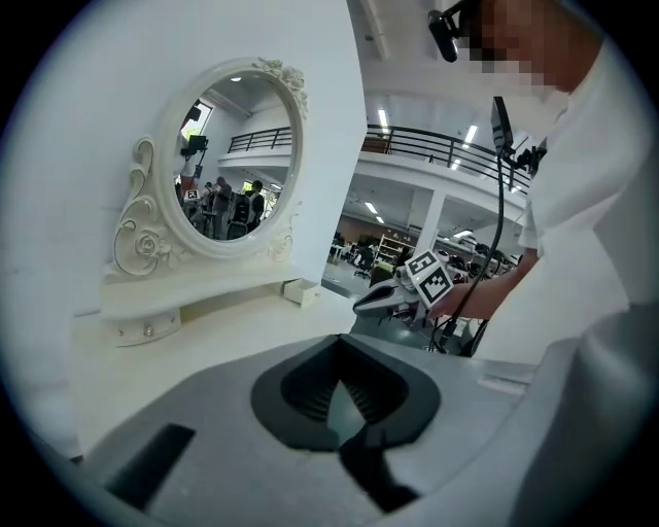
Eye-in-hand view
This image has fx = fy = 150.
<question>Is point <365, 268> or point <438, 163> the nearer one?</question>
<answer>point <438, 163></answer>
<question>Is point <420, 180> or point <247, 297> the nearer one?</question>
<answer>point <247, 297></answer>
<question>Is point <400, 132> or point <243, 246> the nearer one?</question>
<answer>point <243, 246></answer>
